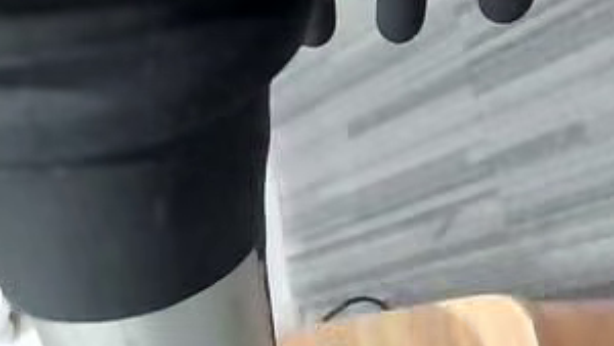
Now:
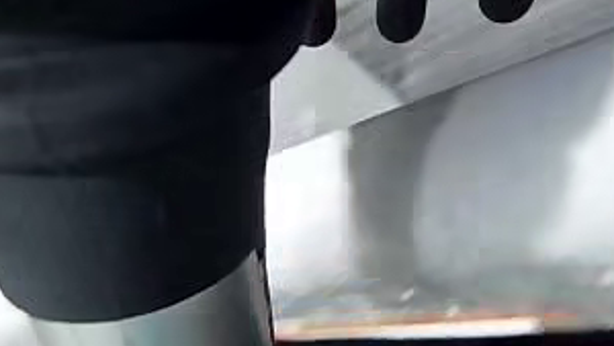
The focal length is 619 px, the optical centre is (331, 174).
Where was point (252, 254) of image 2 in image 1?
on the gripper
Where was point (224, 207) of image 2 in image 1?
on the gripper
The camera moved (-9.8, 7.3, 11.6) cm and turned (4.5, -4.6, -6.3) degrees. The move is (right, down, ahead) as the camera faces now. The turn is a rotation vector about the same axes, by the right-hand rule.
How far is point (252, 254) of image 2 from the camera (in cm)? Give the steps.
In image 1: it moves with the camera, so can't triangulate
Depth by eye ≈ 7.1 cm
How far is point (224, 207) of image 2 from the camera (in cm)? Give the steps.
In image 1: it moves with the camera, so can't triangulate
Depth by eye ≈ 6.3 cm
